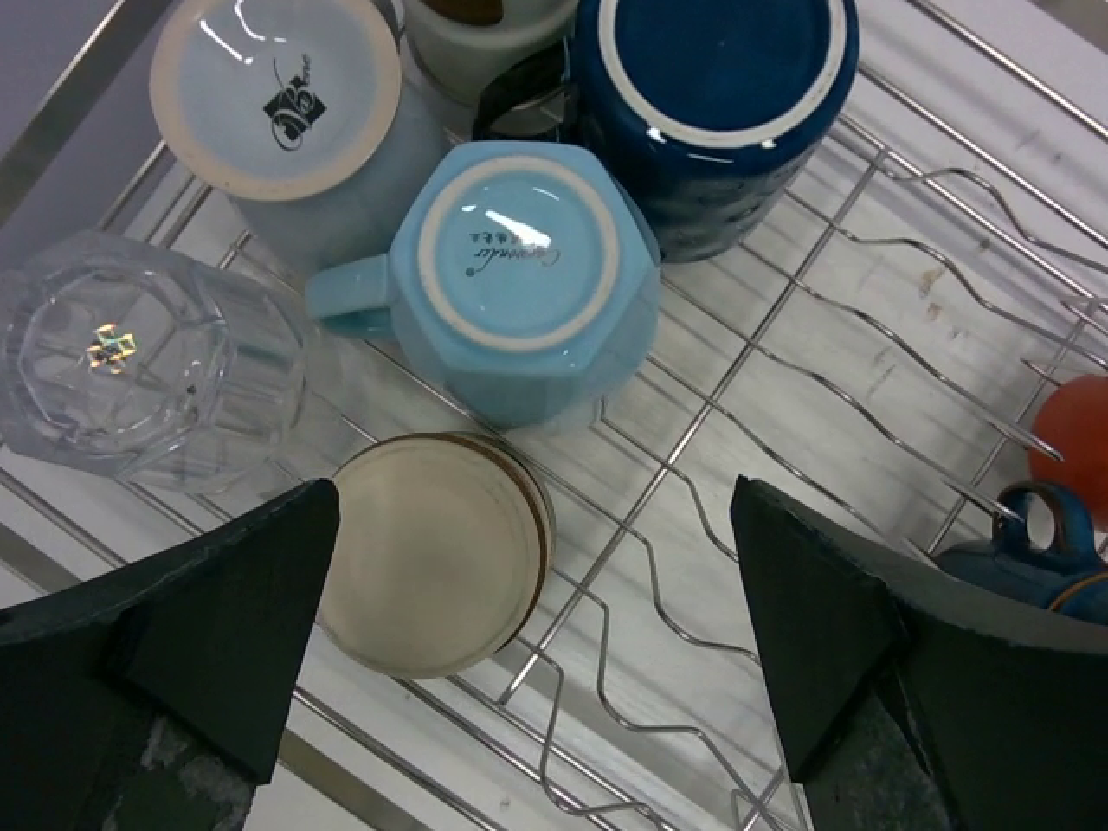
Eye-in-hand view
the light blue cup @ column 513, row 286 width	68 mm.
more distant of the navy mug @ column 705, row 99 / the light blue cup @ column 513, row 286	The navy mug.
